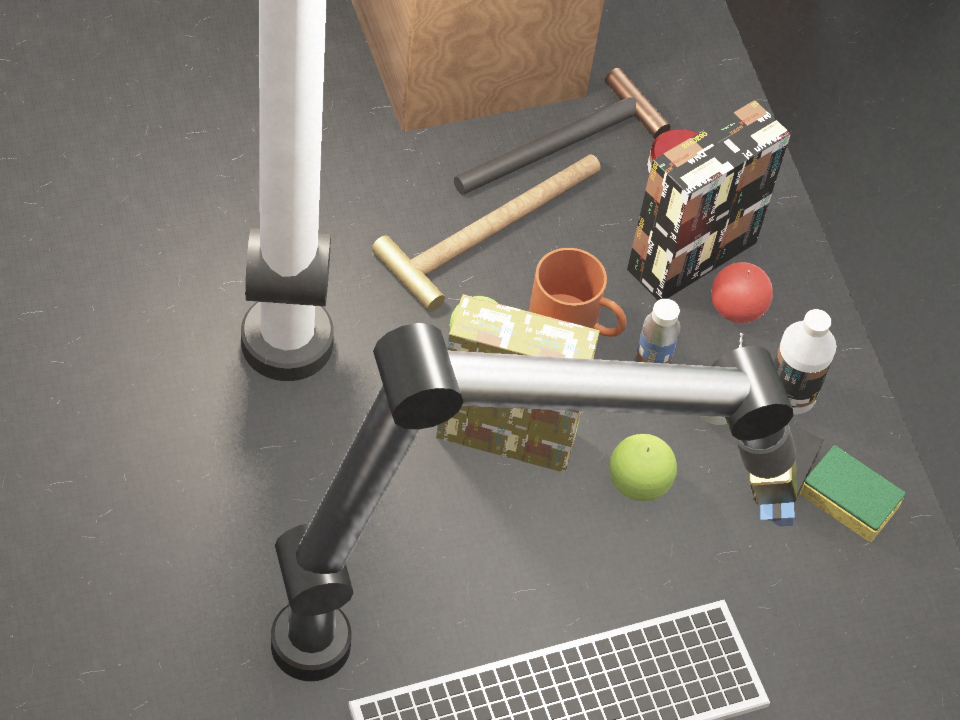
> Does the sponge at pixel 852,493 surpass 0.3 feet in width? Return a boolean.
false
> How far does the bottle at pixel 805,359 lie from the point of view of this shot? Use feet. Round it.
8 feet
